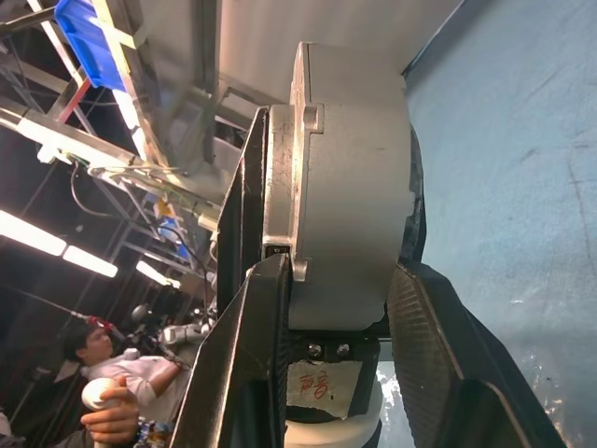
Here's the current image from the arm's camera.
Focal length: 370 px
Q1. Any idea how far the casing at (350, 187) is from point (457, 265)?
A1. Just about 237 millimetres.

Q2. Which is further off, point (190, 34) or point (253, 308)?
A2. It's point (190, 34).

Q3. How much more distant than point (344, 173) is point (500, 206)?
A3. About 184 millimetres.

Q4. How far back from the casing at (350, 187) is point (472, 25) along the optical axis?
A4. Close to 401 millimetres.

Q5. Determine whether point (271, 331) or point (457, 265) is closer to the camera.
A5. Point (271, 331) is closer.

Q6. Could you tell me how far apart point (253, 308) and point (344, 173) really are?
A6. Straight line: 37 millimetres.

